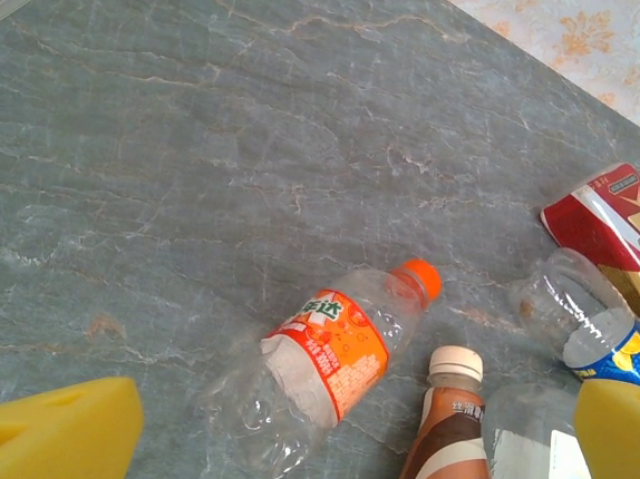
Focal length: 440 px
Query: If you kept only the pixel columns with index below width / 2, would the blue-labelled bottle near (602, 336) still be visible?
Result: no
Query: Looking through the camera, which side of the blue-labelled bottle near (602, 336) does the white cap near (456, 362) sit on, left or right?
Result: left
